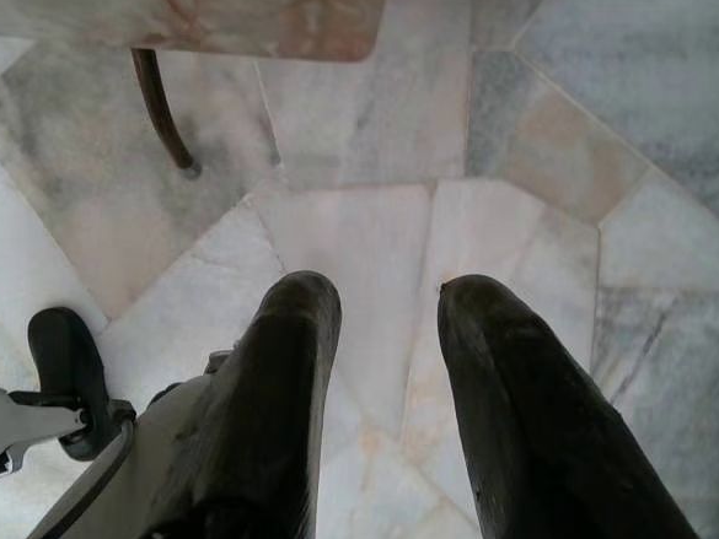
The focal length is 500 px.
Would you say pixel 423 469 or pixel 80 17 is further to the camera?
pixel 423 469

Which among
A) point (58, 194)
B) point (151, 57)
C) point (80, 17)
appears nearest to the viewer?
point (80, 17)

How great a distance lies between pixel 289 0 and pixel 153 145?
15.53 inches

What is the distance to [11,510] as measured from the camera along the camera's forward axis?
0.632m

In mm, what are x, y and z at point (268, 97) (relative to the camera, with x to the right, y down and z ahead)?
(-117, -220, 623)

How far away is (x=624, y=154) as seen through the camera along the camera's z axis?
65.1 centimetres

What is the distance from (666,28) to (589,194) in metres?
0.241

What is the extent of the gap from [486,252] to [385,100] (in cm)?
23.9

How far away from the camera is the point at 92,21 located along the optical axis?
0.327 m

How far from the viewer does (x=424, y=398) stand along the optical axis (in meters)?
0.657

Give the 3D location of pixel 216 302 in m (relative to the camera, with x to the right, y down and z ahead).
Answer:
(-0.185, 0.043, 0.633)

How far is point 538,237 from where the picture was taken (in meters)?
0.653

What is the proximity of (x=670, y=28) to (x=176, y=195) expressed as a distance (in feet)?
2.246

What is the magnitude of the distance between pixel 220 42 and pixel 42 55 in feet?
1.313

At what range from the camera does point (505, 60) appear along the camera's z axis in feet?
2.091

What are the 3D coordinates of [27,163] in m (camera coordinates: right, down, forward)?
(-0.416, -0.133, 0.607)

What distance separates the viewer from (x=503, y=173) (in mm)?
645

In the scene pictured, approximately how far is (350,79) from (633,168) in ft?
1.293

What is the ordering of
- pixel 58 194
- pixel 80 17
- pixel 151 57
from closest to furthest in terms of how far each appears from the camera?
1. pixel 80 17
2. pixel 151 57
3. pixel 58 194

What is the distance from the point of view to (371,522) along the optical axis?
2.177 feet

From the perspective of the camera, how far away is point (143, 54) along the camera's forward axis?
0.453m

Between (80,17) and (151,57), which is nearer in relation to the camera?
(80,17)

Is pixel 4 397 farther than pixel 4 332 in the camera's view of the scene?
No
